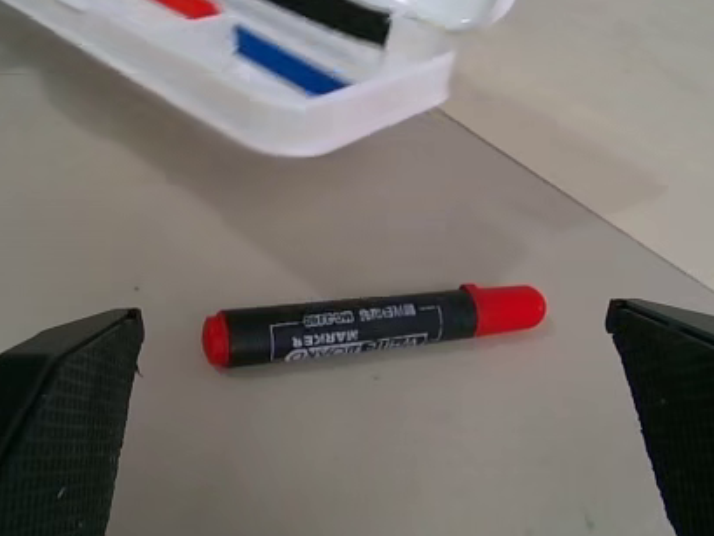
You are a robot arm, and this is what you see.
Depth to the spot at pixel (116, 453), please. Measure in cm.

about 9.2 centimetres

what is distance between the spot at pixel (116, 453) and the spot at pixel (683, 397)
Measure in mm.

about 73 millimetres

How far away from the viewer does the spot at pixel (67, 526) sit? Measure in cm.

about 7.2 centimetres

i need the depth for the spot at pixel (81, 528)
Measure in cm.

about 7.6 centimetres

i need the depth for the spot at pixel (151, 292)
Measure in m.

about 0.238 metres

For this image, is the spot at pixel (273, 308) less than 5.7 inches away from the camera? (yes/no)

no

